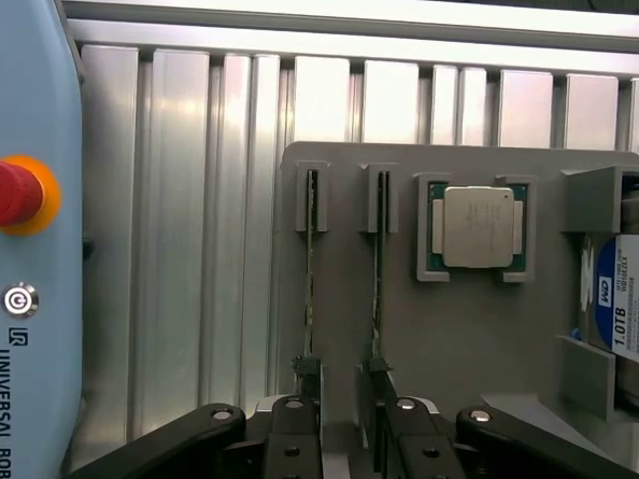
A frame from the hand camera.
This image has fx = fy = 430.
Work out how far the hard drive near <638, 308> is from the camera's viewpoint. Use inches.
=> 7.6
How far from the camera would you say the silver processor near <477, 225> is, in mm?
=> 223
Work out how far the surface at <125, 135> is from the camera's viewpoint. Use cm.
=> 23.7
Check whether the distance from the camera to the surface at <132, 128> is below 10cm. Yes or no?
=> no
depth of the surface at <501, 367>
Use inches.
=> 9.5
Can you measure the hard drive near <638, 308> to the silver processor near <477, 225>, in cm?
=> 8.1
